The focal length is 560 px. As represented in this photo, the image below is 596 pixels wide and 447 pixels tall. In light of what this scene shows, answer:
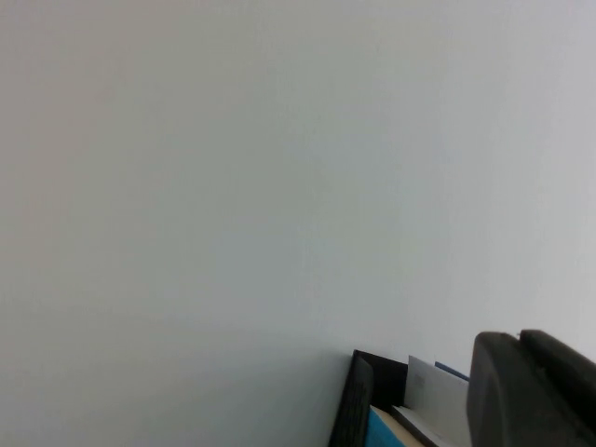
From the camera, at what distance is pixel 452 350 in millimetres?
642

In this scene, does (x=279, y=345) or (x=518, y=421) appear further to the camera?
(x=279, y=345)

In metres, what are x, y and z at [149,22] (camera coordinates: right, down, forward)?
(-0.143, -0.197, 0.544)

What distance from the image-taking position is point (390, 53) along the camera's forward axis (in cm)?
60.2

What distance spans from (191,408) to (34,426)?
14.8 centimetres

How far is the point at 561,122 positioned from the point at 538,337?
61.6 cm

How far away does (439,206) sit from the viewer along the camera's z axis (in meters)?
0.62

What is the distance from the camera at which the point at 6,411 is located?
21.38 inches

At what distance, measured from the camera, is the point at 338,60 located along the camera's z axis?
1.937 ft

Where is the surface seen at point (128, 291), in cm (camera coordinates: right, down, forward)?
(-16.9, 6.2, 56.2)

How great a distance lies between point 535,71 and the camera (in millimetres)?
638

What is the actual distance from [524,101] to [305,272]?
313mm

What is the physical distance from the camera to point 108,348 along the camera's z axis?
1.838ft

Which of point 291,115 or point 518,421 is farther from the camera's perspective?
point 291,115

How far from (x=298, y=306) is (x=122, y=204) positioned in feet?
0.68

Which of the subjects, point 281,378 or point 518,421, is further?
point 281,378

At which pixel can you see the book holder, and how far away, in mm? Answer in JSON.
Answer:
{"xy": [352, 400], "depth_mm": 519}

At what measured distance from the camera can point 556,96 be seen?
2.119 feet
